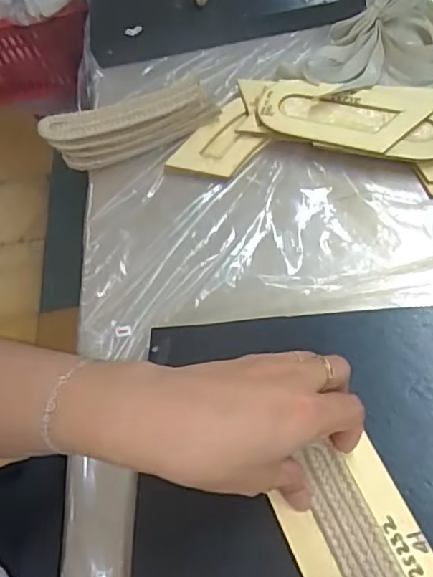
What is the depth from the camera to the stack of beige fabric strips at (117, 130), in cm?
51.2
